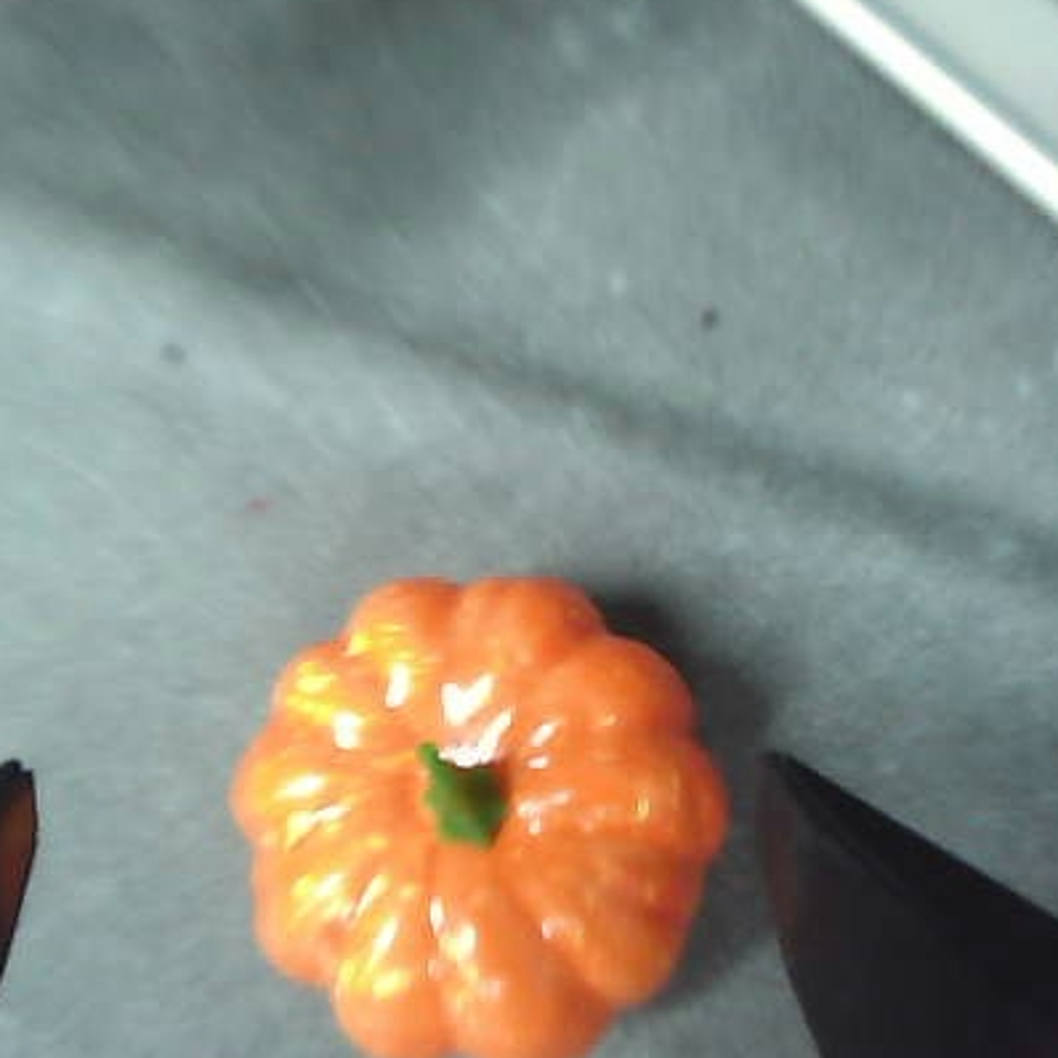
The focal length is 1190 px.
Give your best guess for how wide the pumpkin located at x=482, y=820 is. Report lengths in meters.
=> 0.072 meters
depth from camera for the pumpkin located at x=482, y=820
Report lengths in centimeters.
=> 17.1 centimeters
